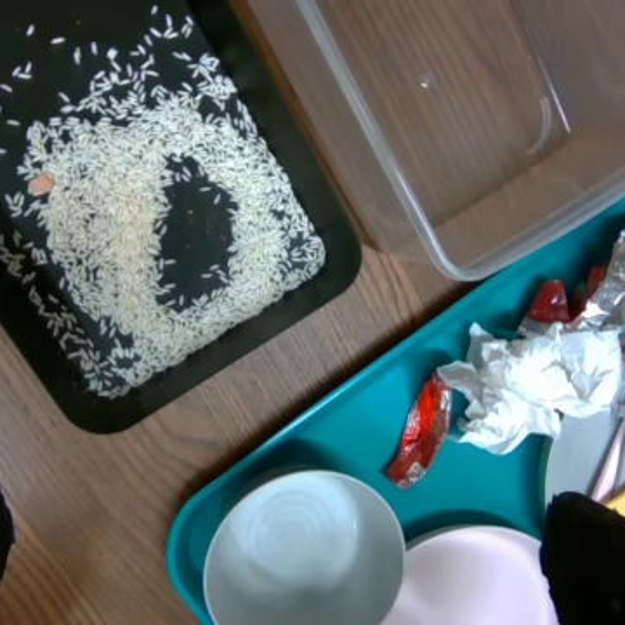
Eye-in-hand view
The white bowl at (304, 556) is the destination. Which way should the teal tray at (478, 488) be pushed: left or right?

left

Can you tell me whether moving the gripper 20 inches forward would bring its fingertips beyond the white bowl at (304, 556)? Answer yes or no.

Yes.

